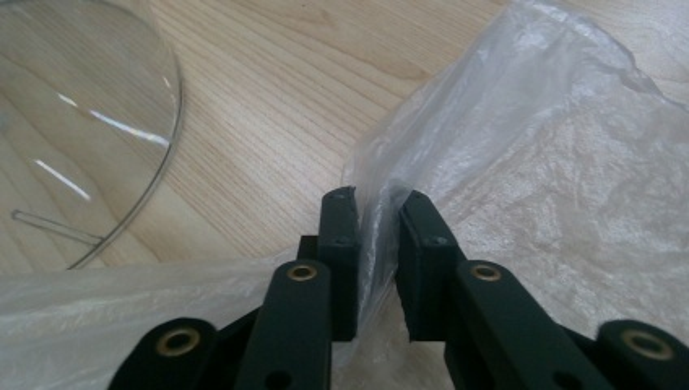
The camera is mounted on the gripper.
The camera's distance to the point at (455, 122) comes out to 11.1 cm.
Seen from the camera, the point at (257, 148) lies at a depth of 12.7 cm.
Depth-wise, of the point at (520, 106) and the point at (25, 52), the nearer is the point at (520, 106).
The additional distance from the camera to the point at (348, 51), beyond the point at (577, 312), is 4.1 cm.
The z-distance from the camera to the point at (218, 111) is 13.4 cm.
